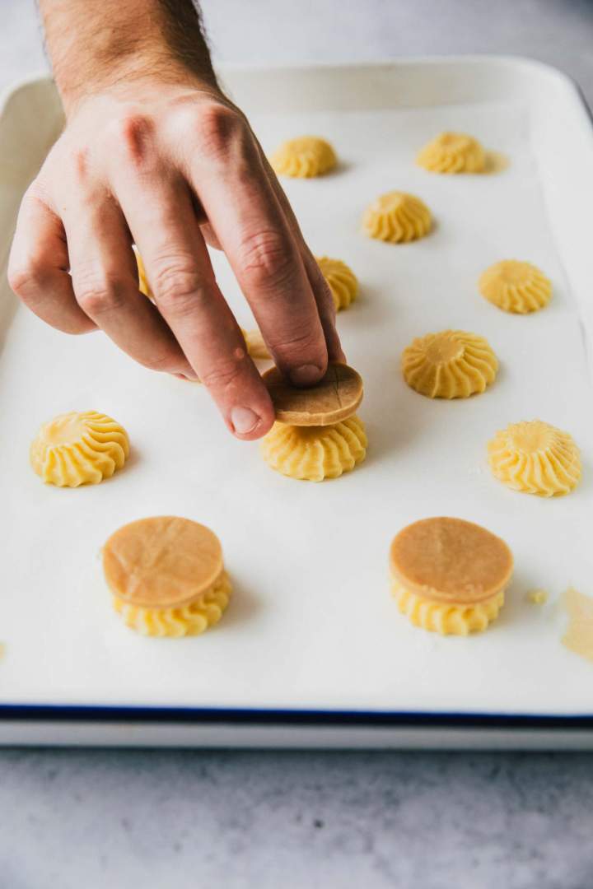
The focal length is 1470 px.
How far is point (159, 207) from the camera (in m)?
0.51
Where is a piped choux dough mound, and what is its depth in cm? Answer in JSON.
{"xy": [166, 576], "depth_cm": 50.7}
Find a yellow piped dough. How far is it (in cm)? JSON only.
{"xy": [179, 615], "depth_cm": 50.4}
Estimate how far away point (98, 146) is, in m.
0.53
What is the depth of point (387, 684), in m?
0.49
